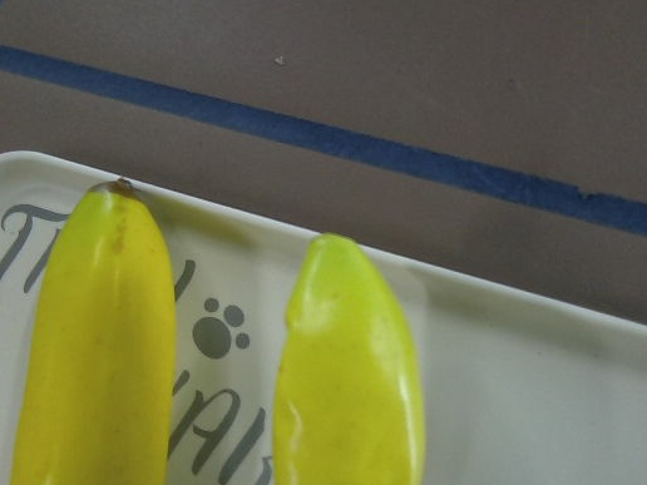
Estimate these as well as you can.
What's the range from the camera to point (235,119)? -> 0.206 meters.
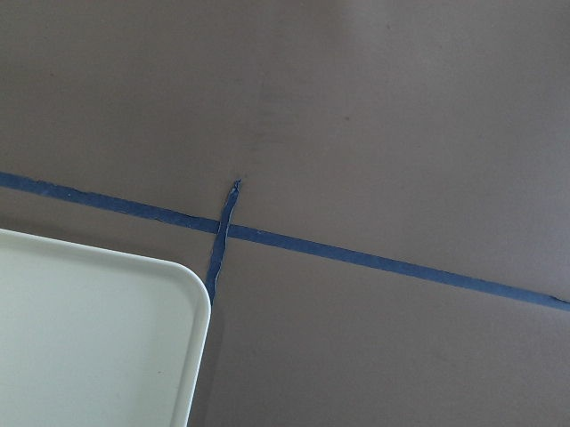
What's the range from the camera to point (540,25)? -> 0.390 meters.
